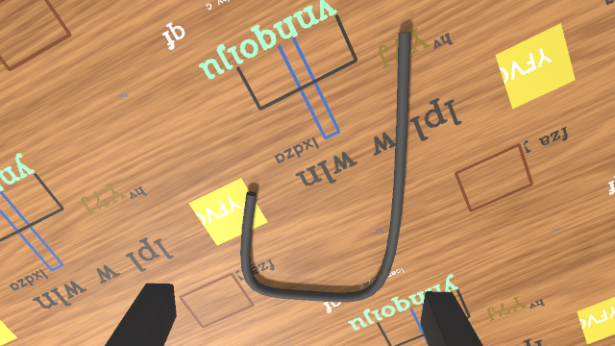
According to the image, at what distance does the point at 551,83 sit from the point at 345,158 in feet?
0.354

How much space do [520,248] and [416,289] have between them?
64 mm

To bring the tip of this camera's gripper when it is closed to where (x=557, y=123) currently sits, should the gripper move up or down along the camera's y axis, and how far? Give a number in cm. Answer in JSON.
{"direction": "up", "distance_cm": 5.9}

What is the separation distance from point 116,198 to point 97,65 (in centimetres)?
6.9

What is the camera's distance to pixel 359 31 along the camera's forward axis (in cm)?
19.8

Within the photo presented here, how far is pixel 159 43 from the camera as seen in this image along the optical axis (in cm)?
19.7

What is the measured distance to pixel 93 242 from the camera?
235mm

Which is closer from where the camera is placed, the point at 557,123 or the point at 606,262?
the point at 557,123

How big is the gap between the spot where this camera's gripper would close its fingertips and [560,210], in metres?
0.193

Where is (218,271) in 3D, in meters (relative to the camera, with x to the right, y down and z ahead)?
(-0.051, 0.057, 0.244)

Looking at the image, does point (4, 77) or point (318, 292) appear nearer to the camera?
point (4, 77)

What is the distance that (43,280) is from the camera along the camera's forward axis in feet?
0.796

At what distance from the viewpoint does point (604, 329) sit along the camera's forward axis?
0.880 ft

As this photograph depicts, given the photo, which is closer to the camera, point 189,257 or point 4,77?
point 4,77

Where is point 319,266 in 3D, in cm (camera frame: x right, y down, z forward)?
(0.7, 5.4, 24.5)

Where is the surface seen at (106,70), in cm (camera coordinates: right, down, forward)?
(-9.5, -4.9, 20.1)

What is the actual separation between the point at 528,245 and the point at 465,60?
0.116 meters

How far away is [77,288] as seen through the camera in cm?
24.5

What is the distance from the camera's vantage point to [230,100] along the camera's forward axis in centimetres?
20.8

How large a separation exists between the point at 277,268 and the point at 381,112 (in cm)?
10.6

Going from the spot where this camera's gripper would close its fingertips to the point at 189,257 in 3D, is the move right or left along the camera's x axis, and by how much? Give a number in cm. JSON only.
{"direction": "left", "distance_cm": 6.5}

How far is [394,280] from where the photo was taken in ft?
0.819

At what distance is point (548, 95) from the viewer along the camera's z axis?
8.34 inches

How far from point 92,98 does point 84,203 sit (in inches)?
2.28

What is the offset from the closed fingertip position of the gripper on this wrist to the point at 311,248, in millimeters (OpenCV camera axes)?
(5, 9, 132)
